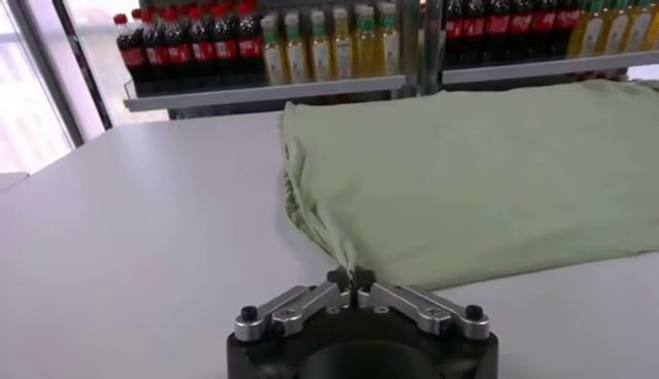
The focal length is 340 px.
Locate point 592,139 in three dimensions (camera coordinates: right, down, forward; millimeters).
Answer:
(316, -66, 404)

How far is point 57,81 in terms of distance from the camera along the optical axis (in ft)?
5.535

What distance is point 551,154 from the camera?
0.376 meters

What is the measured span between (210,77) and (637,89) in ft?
3.399

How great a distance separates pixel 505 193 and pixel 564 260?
0.297ft

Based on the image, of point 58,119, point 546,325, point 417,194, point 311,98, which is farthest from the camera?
point 58,119

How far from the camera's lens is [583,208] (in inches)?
11.40

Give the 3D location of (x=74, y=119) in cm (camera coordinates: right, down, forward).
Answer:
(-134.7, -39.5, 177.8)

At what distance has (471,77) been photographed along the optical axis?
1.068 meters

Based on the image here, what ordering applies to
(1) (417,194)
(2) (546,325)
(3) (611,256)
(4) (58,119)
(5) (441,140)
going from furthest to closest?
(4) (58,119) → (5) (441,140) → (1) (417,194) → (3) (611,256) → (2) (546,325)

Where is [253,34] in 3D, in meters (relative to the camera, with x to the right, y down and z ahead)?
(-0.227, -0.479, 1.012)

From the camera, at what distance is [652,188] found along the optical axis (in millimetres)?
311

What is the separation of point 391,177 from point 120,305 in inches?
10.21

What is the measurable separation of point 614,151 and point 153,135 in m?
0.604

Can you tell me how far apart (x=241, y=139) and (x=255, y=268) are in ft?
0.879

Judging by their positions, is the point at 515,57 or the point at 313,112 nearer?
the point at 313,112

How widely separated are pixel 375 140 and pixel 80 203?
0.341 m

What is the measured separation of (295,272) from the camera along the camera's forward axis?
25.0cm

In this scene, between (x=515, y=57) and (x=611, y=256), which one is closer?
(x=611, y=256)

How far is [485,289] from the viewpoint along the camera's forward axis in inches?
8.89

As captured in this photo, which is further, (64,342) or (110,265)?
(110,265)

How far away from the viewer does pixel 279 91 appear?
1065 millimetres

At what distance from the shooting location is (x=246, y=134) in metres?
0.493
